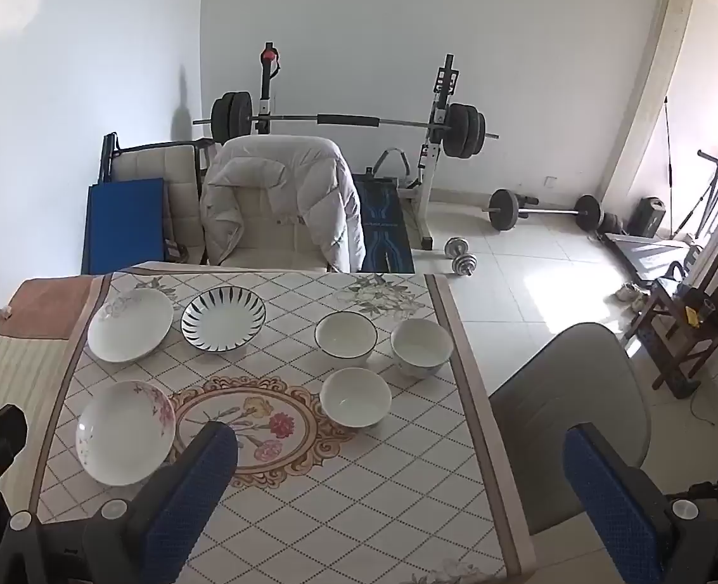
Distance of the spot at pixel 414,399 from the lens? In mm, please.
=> The range from the camera to the spot at pixel 414,399 is 665 mm.
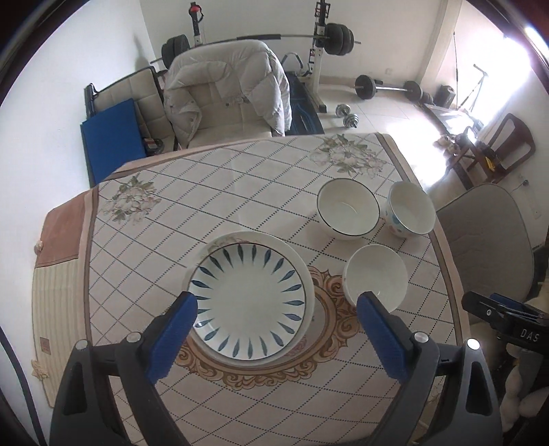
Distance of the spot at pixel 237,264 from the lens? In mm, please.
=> The range from the camera to the spot at pixel 237,264 is 327 mm.
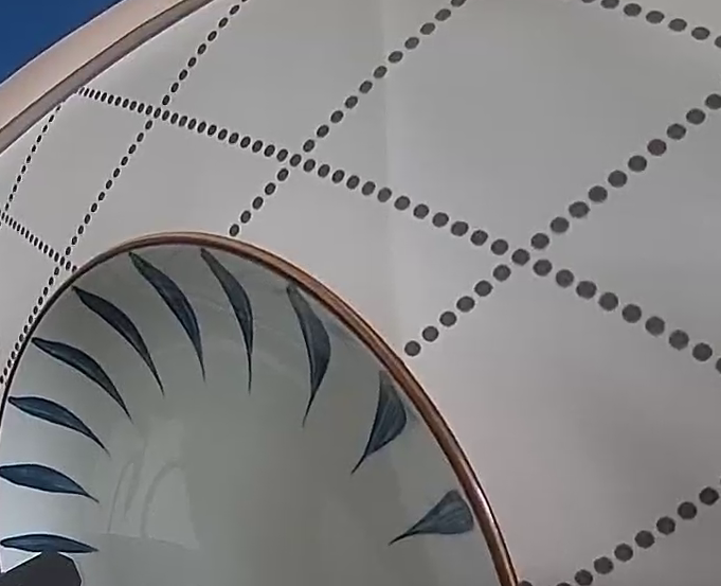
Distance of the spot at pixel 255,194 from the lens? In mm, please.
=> The range from the camera to the spot at pixel 255,194 is 158 mm.
